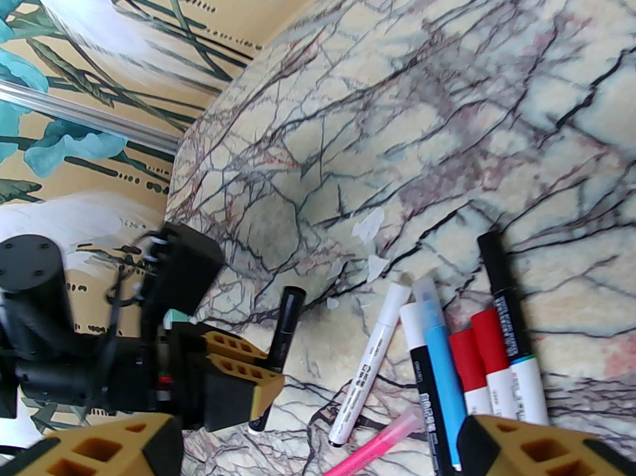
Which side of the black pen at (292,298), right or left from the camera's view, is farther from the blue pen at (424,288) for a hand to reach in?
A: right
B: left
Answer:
B: left
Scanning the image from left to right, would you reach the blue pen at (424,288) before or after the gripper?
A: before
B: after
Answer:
B: after
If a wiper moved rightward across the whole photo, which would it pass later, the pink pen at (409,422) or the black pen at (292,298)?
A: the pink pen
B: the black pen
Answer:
A: the pink pen
